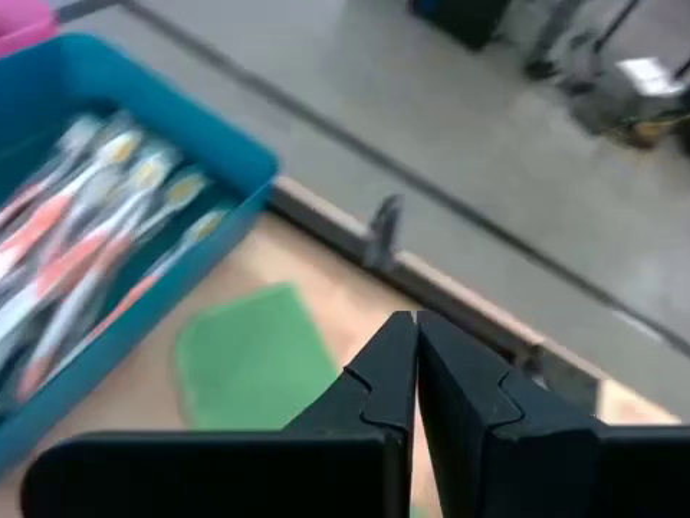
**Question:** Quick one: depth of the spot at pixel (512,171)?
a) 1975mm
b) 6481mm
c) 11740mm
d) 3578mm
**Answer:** a

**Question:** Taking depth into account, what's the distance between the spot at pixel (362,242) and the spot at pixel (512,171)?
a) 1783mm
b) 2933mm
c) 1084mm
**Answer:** a

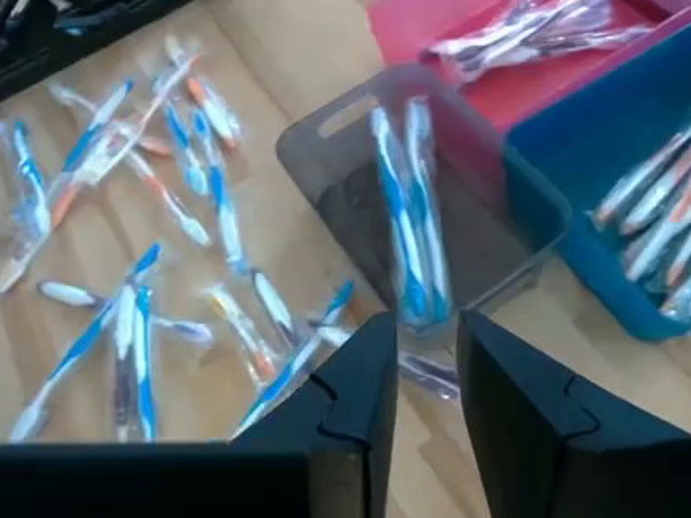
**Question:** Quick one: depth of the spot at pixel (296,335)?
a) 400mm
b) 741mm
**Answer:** a

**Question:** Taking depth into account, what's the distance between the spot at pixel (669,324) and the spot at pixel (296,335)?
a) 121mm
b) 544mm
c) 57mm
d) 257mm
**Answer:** d

